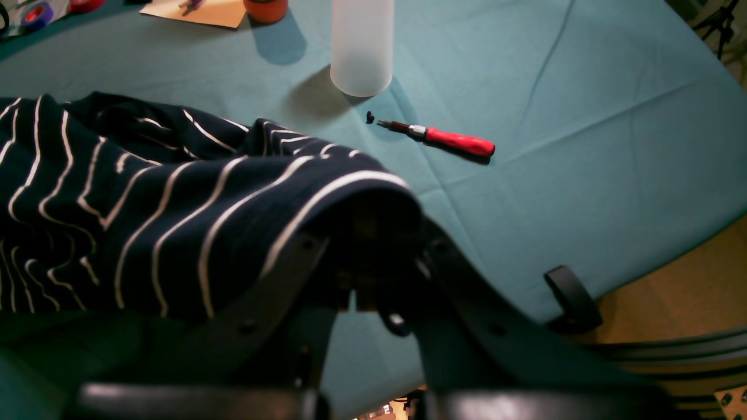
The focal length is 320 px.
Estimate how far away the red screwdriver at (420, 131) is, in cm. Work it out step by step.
Physical size ≈ 14.3 cm
Endpoints: (378, 121), (493, 150)
Apparent size = sqrt((493 - 378)^2 + (150 - 121)^2) = 119 px
Distance from the camera = focal length * physical size / apparent size = 320 * 14.3 / 119 = 38.5 cm
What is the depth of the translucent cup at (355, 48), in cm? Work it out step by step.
Physical size ≈ 7.4 cm
Endpoints: (331, 48), (393, 48)
Apparent size = 393 - 331 = 62 px
Distance from the camera = focal length * physical size / apparent size = 320 * 7.4 / 62 = 38.2 cm
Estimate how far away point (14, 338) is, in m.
0.279
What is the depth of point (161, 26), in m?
0.436
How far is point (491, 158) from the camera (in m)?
0.389
